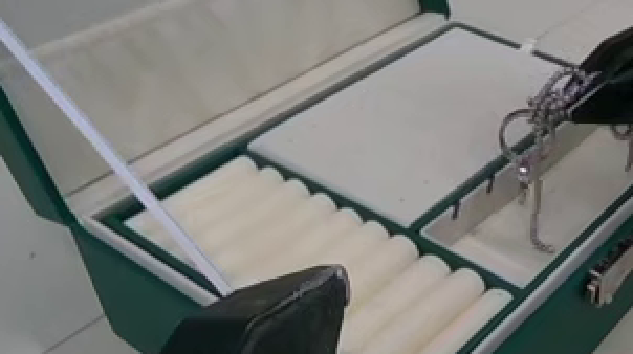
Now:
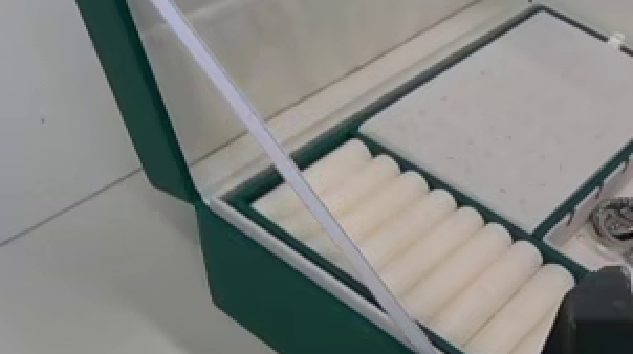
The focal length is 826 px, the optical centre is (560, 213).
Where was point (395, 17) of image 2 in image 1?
[297, 43]
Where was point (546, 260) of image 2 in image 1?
[422, 252]
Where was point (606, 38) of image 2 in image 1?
[519, 45]
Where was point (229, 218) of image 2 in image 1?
[99, 235]
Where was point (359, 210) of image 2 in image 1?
[234, 218]
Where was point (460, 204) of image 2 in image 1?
[339, 206]
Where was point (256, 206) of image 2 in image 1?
[128, 222]
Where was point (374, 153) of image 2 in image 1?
[259, 167]
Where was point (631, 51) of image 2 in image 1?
[542, 53]
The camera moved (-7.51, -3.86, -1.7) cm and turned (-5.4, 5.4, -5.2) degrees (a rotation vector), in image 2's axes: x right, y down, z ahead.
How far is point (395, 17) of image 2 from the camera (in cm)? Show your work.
Match in image 1: (297, 43)
Lens distortion: small
Corrected for the turn = (297, 43) rotated by (5.4, -5.4, 5.2) degrees = (222, -76)
Shift in x = 222 - 395 = -173 px
Pixels from centre = 222 - 560 = -338 px
Depth = (focal length * move right - pixels from centre * move ahead) / shift = (826 * (-7.51) - (-338) * (-1.7)) / (-173) = (-6203.26 - 574.6) / (-173) = -6777.86 / (-173) = 39.2 cm
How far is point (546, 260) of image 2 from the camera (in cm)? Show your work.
Match in image 1: (422, 252)
Lens distortion: small
Corrected for the turn = (422, 252) rotated by (5.4, -5.4, 5.2) degrees = (341, 158)
Shift in x = 341 - 546 = -205 px
Pixels from centre = 341 - 560 = -219 px
Depth = (focal length * move right - pixels from centre * move ahead) / shift = (826 * (-7.51) - (-219) * (-1.7)) / (-205) = (-6203.26 - 372.3) / (-205) = -6575.56 / (-205) = 32.1 cm
